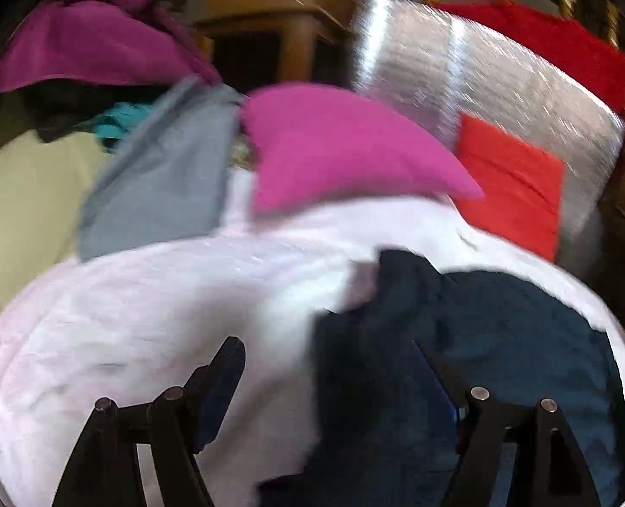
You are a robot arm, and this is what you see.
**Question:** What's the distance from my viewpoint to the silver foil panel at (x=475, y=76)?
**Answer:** 0.560 m.

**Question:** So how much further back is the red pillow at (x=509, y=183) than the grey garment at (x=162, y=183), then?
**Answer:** 0.207 m.

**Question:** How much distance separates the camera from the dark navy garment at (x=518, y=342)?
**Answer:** 0.188 m.

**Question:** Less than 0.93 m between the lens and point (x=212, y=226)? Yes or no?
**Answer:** Yes.

